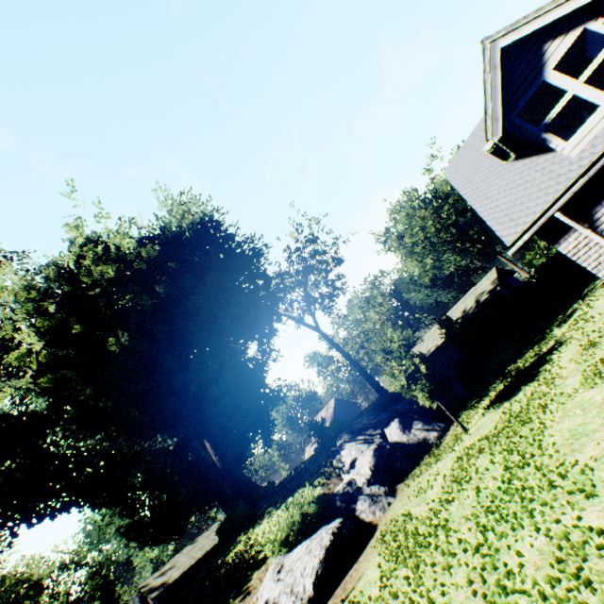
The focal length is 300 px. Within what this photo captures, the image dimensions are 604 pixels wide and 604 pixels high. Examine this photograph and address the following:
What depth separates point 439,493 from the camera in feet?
28.9

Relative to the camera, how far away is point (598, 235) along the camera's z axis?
652 centimetres

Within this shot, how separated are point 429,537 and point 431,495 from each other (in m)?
2.26

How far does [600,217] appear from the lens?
6508mm

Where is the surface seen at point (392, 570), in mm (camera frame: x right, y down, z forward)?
(2090, 6227, 7004)

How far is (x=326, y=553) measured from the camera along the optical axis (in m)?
9.41

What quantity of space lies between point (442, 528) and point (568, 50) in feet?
38.5

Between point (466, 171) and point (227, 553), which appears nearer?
point (466, 171)

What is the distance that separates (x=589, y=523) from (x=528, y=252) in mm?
82776

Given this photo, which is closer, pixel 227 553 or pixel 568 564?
pixel 568 564

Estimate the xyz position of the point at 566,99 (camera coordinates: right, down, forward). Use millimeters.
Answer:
(5835, -4462, 6656)

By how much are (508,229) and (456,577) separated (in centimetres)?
754

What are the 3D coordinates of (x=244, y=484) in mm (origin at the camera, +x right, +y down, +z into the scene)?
(-4806, 15372, 25422)

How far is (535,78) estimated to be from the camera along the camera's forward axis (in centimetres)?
689

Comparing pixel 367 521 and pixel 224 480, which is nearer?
pixel 367 521

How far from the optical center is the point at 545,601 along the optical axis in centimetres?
351

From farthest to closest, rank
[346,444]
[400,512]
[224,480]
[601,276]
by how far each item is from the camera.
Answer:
[224,480]
[346,444]
[400,512]
[601,276]

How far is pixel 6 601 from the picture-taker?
38.4m

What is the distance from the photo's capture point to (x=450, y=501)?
305 inches

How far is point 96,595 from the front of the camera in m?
44.0

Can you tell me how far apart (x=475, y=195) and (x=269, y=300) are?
19.1 m

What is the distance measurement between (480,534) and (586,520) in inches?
85.3

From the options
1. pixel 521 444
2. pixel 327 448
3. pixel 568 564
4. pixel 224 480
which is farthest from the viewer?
pixel 224 480
